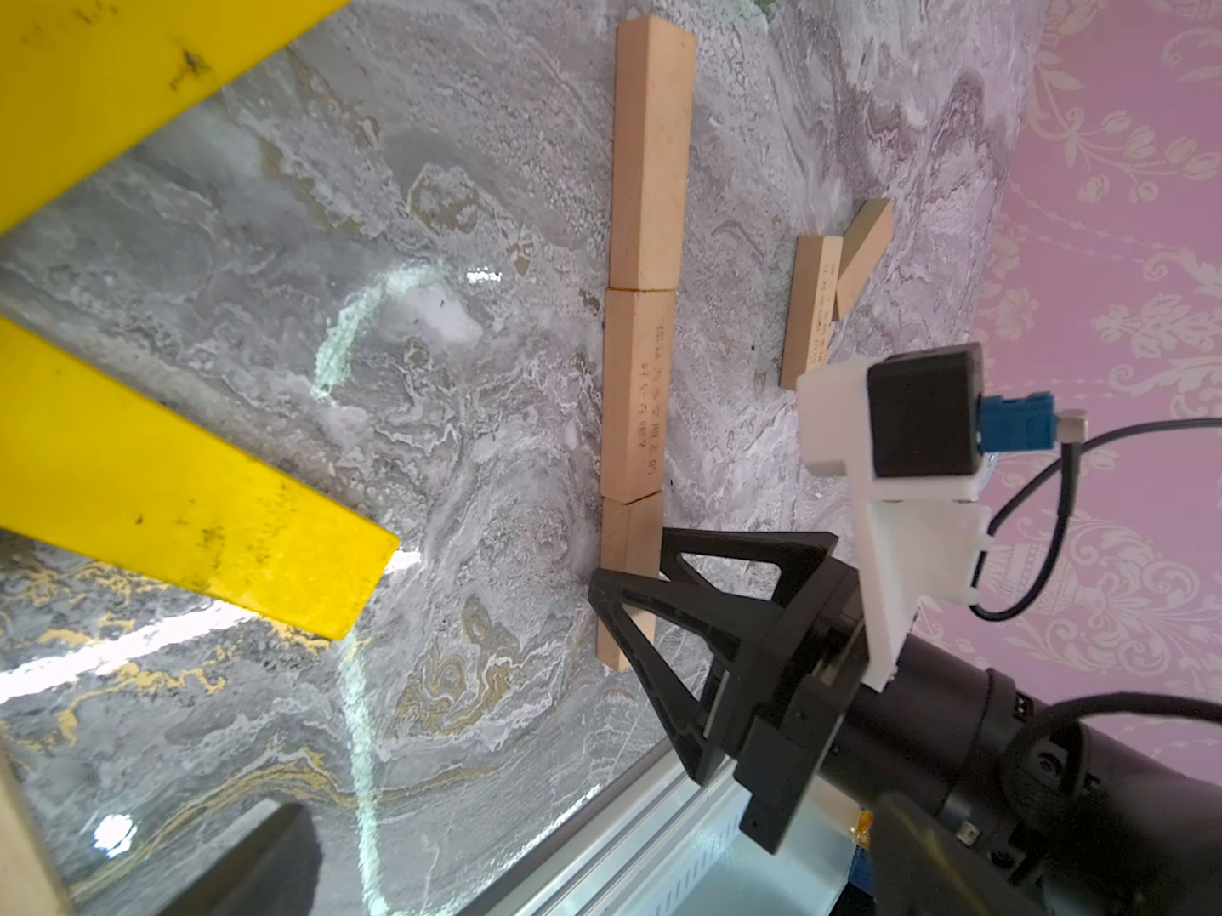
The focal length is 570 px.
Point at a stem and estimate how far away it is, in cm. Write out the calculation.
Pixel: (641, 355)
Opposite edges: (602, 395), (669, 399)
Size in pixels = √((669 − 602)² + (399 − 395)²) = 67 px
Physical size ≈ 2.7 cm
Distance = focal length × physical size ÷ size in pixels = 570 × 2.7 ÷ 67 = 23.0 cm
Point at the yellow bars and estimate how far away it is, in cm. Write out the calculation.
Pixel: (139, 495)
Opposite edges: (104, 562), (165, 408)
Size in pixels = √((165 − 104)² + (562 − 408)²) = 166 px
Physical size ≈ 3.0 cm
Distance = focal length × physical size ÷ size in pixels = 570 × 3.0 ÷ 166 = 10.3 cm
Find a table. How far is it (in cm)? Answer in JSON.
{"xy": [475, 444], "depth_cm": 18.4}
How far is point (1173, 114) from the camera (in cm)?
52.3
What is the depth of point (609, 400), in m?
0.218
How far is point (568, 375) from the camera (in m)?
0.206
